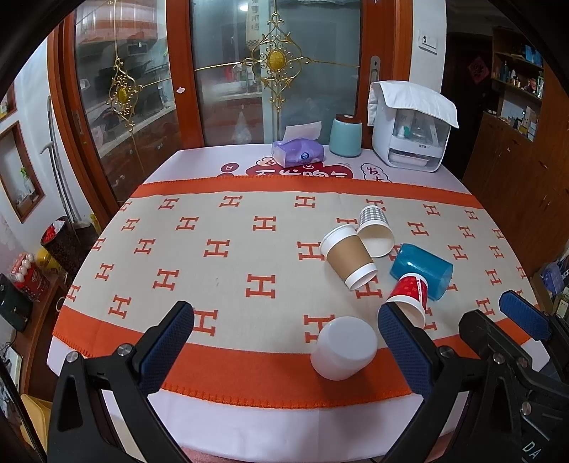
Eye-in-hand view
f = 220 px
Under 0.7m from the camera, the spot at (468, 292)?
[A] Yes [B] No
A
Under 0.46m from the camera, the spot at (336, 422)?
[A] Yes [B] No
A
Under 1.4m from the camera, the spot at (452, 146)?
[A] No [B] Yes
A
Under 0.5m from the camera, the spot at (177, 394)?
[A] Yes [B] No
A
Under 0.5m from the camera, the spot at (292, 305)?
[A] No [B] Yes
B
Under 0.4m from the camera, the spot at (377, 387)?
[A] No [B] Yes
B
